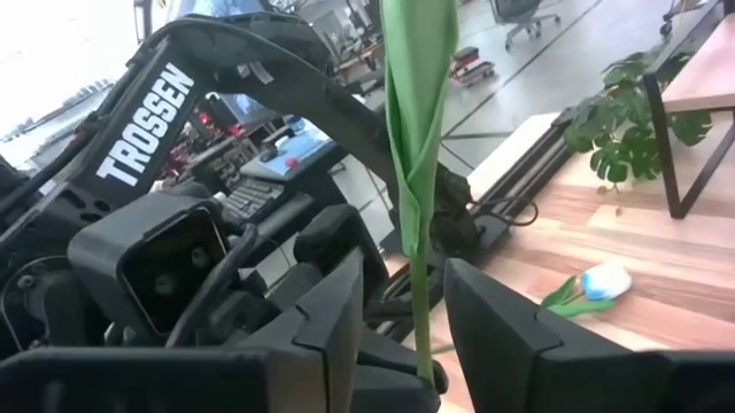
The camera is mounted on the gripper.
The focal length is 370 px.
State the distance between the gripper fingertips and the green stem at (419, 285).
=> approx 1.1 centimeters
